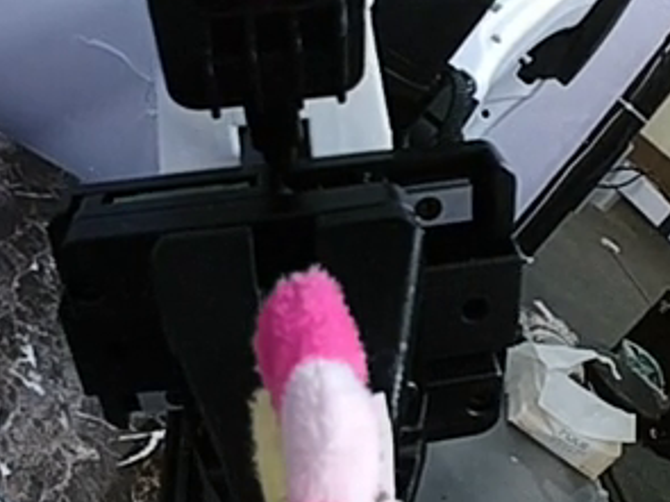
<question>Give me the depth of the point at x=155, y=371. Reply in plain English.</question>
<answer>In this image, the depth of the point at x=155, y=371 is roughly 17.8 centimetres.</answer>
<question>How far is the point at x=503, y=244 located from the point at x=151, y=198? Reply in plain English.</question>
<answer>The distance separating the point at x=503, y=244 and the point at x=151, y=198 is roughly 7.9 centimetres.</answer>
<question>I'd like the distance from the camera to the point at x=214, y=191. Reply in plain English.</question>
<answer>Seen from the camera, the point at x=214, y=191 lies at a depth of 16.4 centimetres.</answer>
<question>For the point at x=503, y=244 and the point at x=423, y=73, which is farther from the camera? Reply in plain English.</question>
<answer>For the point at x=503, y=244 versus the point at x=423, y=73, the deeper object is the point at x=423, y=73.</answer>
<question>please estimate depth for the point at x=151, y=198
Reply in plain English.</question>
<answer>The camera sees the point at x=151, y=198 at a depth of 16.3 centimetres.</answer>
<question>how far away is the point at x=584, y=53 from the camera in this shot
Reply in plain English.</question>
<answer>Measured from the camera, the point at x=584, y=53 is 48.3 centimetres away.</answer>
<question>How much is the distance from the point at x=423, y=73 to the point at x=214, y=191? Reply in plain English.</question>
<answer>distance from the point at x=423, y=73 to the point at x=214, y=191 is roughly 9.4 centimetres</answer>
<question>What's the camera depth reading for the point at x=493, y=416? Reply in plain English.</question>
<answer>The depth of the point at x=493, y=416 is 18.7 centimetres.</answer>
